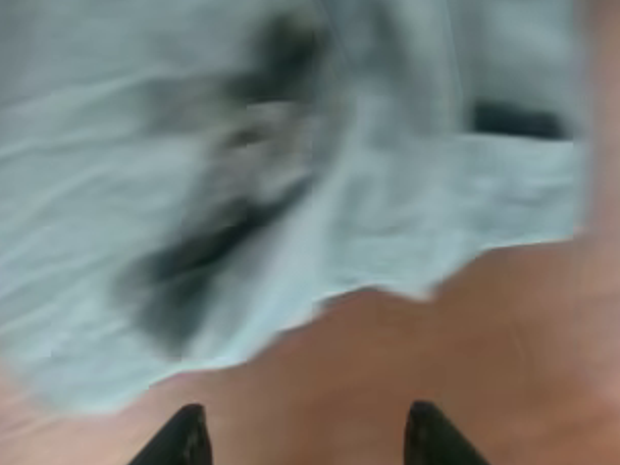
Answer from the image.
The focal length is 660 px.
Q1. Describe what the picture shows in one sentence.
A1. A blurry view of a rumpled, pale blue-green piece of fabric with dark patches lying on a brown surface, with two dark gripper tips at the bottom edge.

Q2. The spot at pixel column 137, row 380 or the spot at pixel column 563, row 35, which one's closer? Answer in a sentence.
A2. The nearer to the camera, of the spot at pixel column 563, row 35 and the spot at pixel column 137, row 380, is the spot at pixel column 563, row 35.

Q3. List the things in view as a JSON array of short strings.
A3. ["pale blue-green cloth with dark patches", "brown surface", "two dark gripper fingertips"]

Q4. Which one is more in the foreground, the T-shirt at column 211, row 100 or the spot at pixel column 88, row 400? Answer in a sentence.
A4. Of the T-shirt at column 211, row 100 and the spot at pixel column 88, row 400, the shallower in depth is the T-shirt at column 211, row 100.

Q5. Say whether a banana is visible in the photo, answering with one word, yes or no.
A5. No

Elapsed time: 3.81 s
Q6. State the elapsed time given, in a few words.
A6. 3.81 seconds

